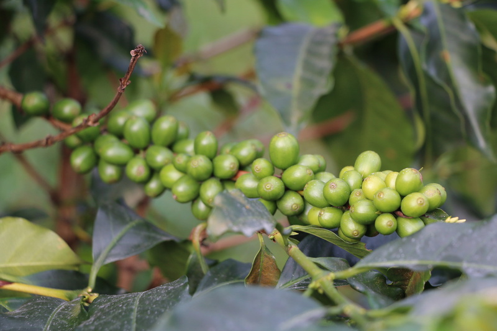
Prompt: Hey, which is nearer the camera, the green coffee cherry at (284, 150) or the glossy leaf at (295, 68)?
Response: The green coffee cherry.

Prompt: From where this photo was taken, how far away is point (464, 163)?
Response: 44.4 cm.

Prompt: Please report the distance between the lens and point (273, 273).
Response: 23.5 cm.

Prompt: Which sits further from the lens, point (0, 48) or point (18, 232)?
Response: Point (0, 48).

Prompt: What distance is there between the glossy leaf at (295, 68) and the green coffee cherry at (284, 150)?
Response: 8.6 cm.

